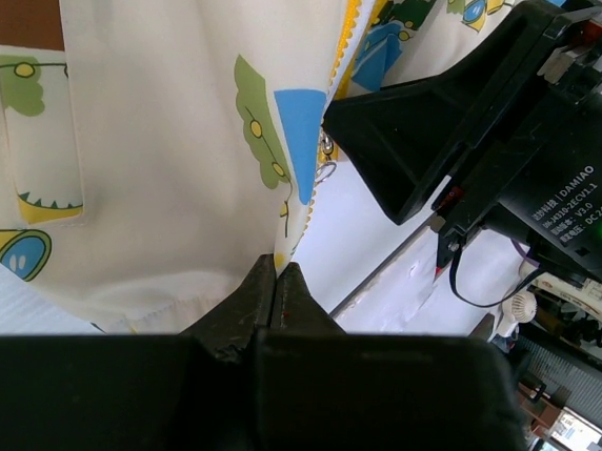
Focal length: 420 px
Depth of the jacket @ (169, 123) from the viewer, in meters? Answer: Roughly 0.166 m
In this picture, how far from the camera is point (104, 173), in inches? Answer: Roughly 6.5 in
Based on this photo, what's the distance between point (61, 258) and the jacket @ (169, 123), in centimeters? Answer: Roughly 7.0 cm
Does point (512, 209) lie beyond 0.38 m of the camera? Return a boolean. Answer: False
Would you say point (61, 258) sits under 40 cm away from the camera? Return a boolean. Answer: True
